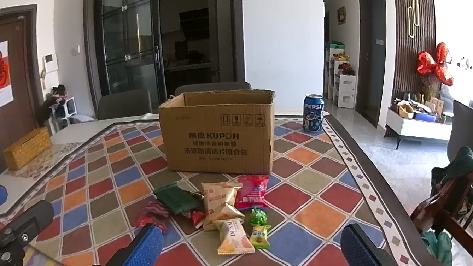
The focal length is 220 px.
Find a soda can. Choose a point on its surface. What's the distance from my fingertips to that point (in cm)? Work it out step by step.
Where the fingertips would meet: pixel (253, 220), depth ~ 12.9 cm
Soda can: pixel (314, 112), depth ~ 61.9 cm
Ahead = object depth - fingertip depth = 61.9 - 12.9 = 49.0 cm
Right of the fingertips ~ 18.5 cm
Down from the fingertips ~ -17.7 cm
Total distance = sqrt(ahead**2 + right**2 + down**2) = sqrt(49.0**2 + 18.5**2 + (-17.7)**2) = 55.3 cm
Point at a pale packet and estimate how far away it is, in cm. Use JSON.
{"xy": [234, 237], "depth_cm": 28.0}
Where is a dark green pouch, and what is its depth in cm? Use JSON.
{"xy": [174, 200], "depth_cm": 34.1}
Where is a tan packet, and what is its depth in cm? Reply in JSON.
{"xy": [219, 199], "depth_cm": 32.4}
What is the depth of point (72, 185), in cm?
42.7
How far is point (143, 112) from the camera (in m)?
1.041
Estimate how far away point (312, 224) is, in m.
0.324
